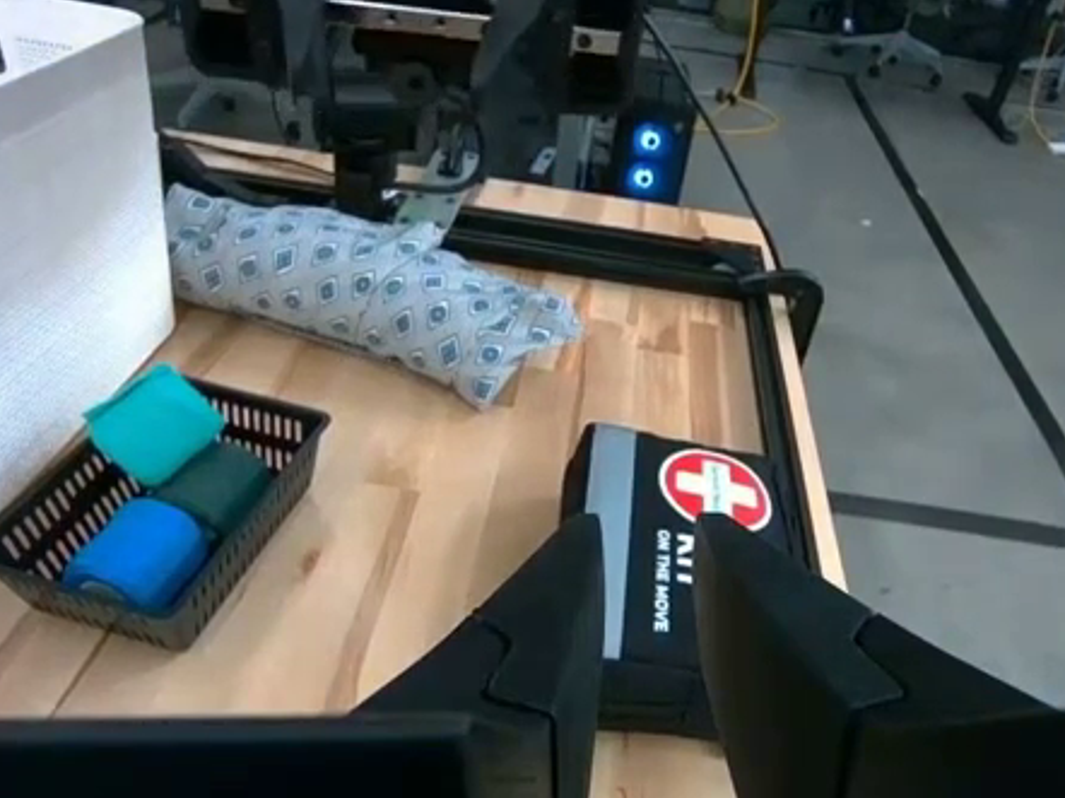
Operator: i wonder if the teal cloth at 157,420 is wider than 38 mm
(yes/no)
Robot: yes
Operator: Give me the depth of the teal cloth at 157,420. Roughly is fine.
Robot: 41 cm
